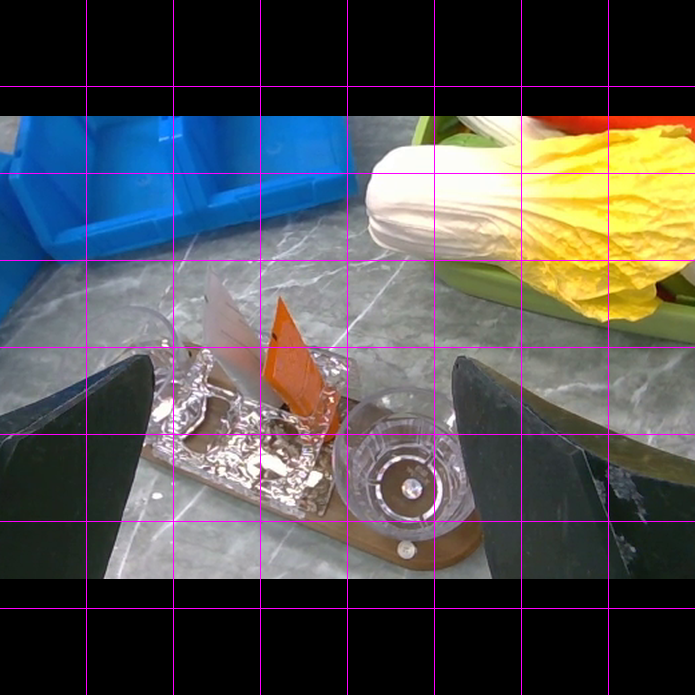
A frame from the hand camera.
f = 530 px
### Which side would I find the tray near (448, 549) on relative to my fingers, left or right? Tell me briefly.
Right, as far as I can tell.

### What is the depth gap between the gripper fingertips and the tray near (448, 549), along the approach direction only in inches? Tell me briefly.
Approximately 0.6 inches.

